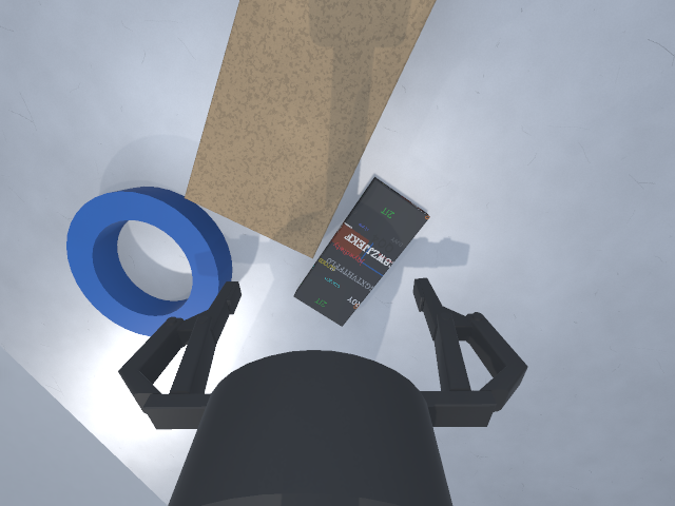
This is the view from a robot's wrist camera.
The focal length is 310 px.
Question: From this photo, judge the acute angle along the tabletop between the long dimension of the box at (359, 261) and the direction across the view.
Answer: Around 57°.

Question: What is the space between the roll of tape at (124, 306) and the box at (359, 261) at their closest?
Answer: Around 5.3 centimeters.

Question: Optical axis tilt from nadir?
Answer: Around 21°.

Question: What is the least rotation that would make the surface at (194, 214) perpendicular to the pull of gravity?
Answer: Around 90°.

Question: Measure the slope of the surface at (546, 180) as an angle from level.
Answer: Around 0°.

